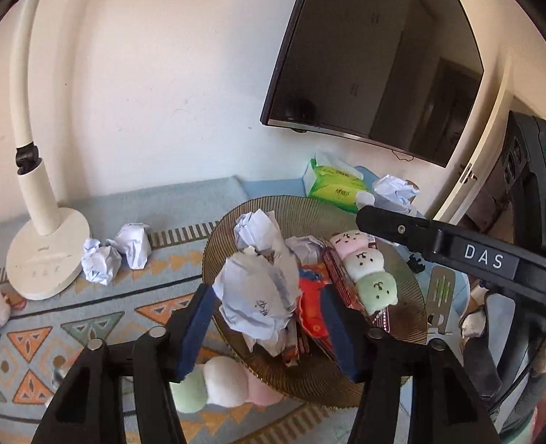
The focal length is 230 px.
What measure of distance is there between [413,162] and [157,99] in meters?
0.938

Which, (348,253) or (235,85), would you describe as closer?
(348,253)

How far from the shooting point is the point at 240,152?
400mm

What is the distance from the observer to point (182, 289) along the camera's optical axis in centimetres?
23.9

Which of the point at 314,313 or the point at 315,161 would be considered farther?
the point at 315,161

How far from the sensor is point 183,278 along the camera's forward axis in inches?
9.83

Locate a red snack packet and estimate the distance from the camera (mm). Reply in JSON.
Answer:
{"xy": [312, 301], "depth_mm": 196}

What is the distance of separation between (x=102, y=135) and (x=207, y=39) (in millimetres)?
203

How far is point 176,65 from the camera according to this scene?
0.775 feet

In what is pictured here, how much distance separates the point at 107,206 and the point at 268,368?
325mm

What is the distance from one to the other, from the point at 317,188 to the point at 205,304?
0.385 m

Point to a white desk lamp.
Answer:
(44, 257)

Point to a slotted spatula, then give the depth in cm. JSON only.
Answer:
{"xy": [440, 297], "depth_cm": 22.9}

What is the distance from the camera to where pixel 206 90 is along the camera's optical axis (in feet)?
0.939

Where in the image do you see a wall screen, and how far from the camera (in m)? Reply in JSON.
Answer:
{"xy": [370, 66], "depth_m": 0.267}

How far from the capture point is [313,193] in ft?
1.492

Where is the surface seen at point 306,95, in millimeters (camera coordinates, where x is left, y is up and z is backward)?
(-46, 166, -262)

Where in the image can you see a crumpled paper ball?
(257,301)

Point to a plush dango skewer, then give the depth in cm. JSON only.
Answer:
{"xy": [363, 268], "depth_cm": 23.0}

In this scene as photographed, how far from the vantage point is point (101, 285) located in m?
0.201

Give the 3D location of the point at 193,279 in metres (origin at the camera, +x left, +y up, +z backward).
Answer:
(0.095, -0.069, -0.254)

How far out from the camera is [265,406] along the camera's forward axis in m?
0.164

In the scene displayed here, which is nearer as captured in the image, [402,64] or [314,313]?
[314,313]
